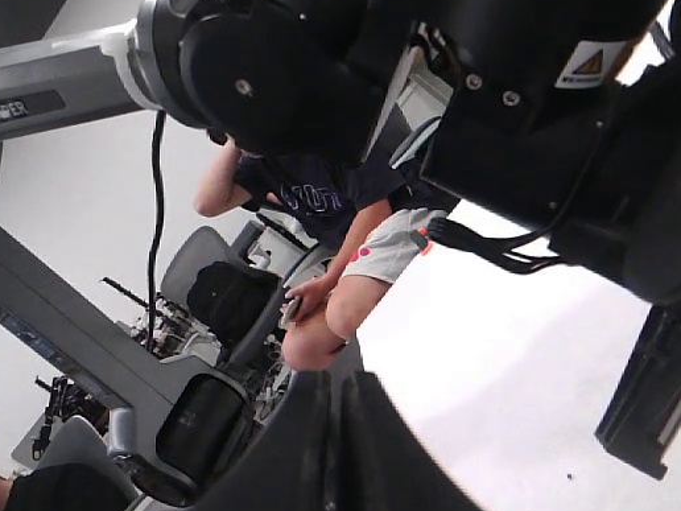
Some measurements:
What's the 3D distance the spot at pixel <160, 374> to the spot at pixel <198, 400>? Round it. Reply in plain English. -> The spot at pixel <160, 374> and the spot at pixel <198, 400> sit about 4 cm from each other.
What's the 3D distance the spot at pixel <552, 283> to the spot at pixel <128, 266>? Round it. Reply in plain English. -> The spot at pixel <552, 283> and the spot at pixel <128, 266> sit about 353 cm from each other.
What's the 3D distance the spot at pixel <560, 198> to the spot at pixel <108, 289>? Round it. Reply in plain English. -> The spot at pixel <560, 198> and the spot at pixel <108, 289> sit about 380 cm from each other.
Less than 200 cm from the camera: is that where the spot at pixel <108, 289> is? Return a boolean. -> False
